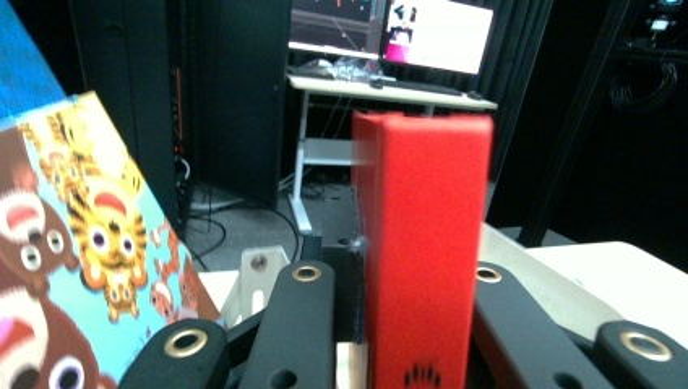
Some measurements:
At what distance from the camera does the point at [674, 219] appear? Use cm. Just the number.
127.3
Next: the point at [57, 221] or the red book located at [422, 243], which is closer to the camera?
red book located at [422, 243]
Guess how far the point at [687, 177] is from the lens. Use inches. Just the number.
49.0
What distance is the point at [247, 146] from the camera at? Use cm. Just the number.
170.9
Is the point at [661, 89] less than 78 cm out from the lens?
Nope.
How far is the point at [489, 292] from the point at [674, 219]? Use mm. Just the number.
1684
